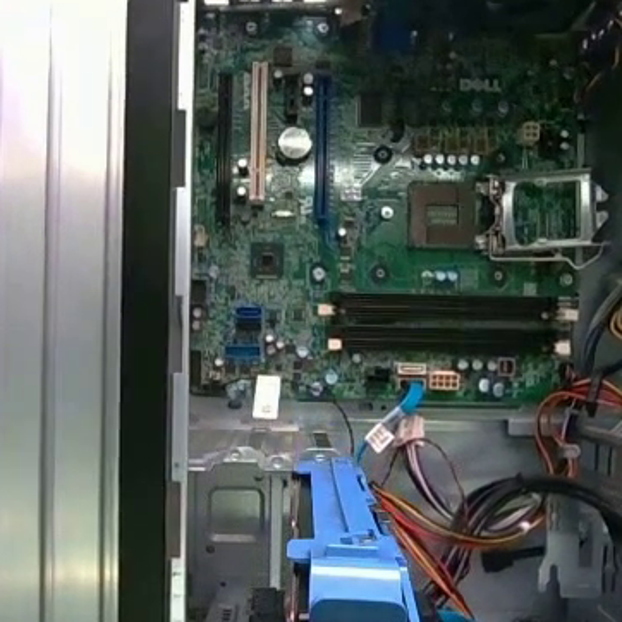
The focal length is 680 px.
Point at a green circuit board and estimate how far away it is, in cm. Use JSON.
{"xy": [404, 133], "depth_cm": 43.0}
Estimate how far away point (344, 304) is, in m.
0.423
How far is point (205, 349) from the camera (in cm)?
42.8
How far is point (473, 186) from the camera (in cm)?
42.9
